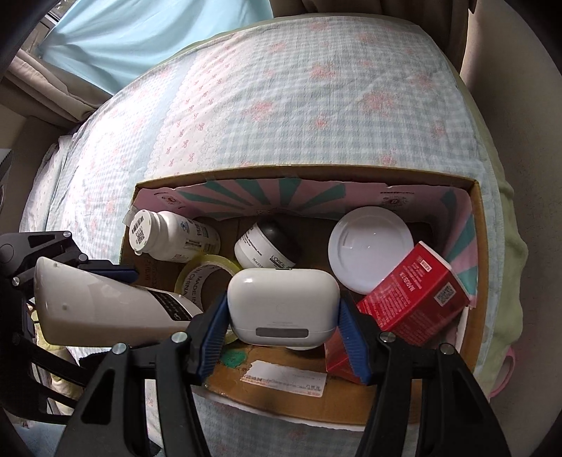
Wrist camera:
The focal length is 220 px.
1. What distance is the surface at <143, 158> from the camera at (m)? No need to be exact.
Somewhere near 0.35 metres.
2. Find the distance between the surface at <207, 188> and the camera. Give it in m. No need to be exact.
It's about 0.18 metres away.
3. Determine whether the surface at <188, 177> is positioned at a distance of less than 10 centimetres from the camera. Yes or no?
No
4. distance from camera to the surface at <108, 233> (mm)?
352 millimetres, roughly.
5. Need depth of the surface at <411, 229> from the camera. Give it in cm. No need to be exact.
Looks like 19 centimetres.
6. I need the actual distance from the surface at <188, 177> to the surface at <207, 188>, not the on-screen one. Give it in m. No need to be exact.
About 0.02 metres, straight-line.
